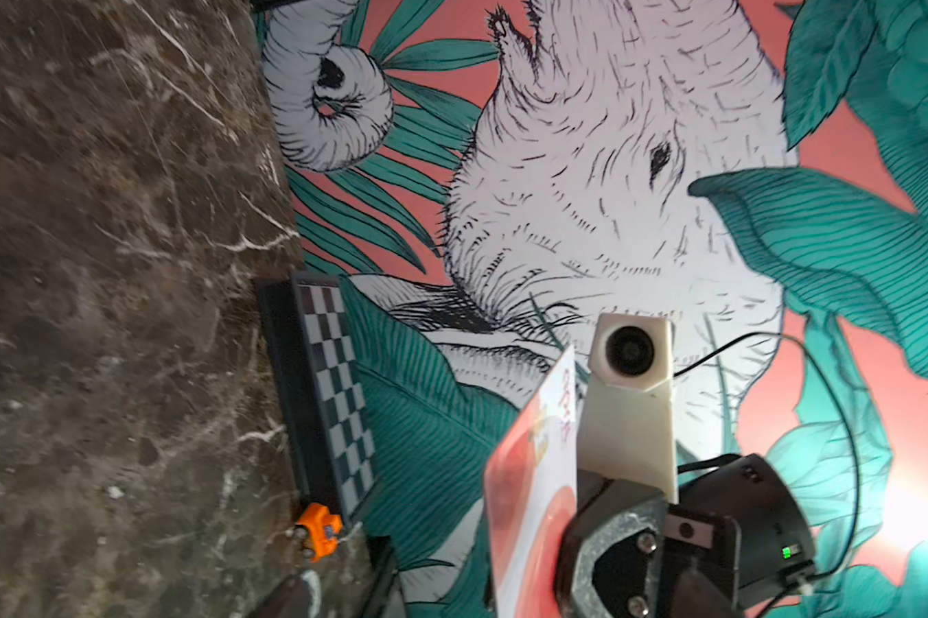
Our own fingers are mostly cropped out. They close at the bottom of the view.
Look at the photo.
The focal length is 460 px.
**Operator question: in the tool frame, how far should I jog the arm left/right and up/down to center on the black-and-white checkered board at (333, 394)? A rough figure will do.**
Shift 155 mm left and 181 mm down.

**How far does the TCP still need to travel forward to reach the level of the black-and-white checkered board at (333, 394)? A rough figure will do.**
About 347 mm, forward only.

